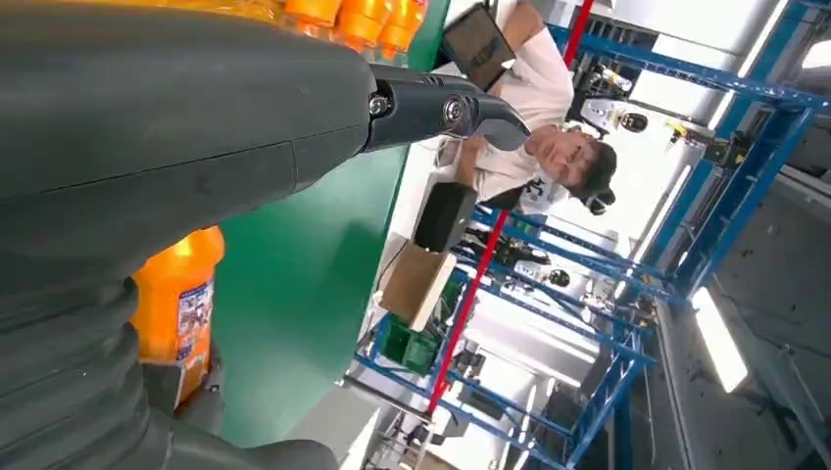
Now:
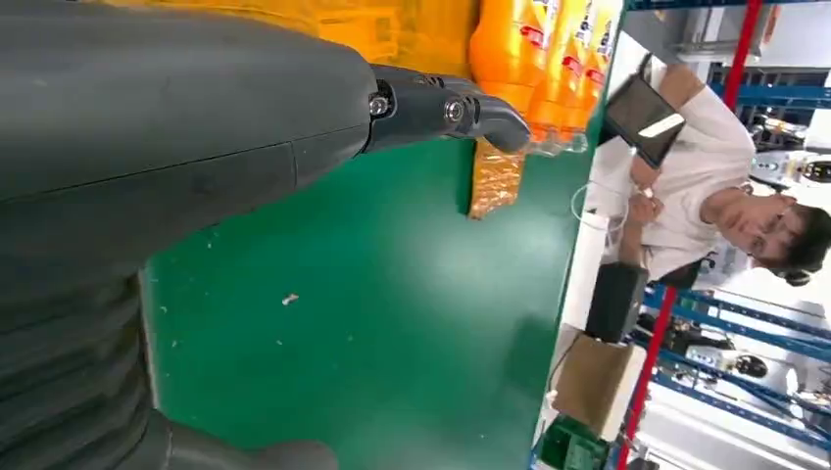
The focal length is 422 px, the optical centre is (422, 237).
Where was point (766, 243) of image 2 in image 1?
[570, 171]
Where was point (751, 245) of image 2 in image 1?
[559, 173]
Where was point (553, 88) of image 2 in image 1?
[368, 4]
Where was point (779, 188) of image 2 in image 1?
[602, 132]
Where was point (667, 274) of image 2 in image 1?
[495, 196]
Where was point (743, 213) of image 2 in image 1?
[554, 145]
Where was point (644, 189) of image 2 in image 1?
hidden
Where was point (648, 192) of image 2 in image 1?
hidden
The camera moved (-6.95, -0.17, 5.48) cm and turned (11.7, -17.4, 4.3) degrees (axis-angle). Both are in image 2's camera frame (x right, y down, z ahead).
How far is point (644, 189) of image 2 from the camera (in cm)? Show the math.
Match in image 1: hidden, so can't triangulate
Depth by eye ~ 113.5 cm
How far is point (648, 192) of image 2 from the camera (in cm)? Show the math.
Match in image 1: hidden, so can't triangulate
Depth by eye ~ 116.8 cm
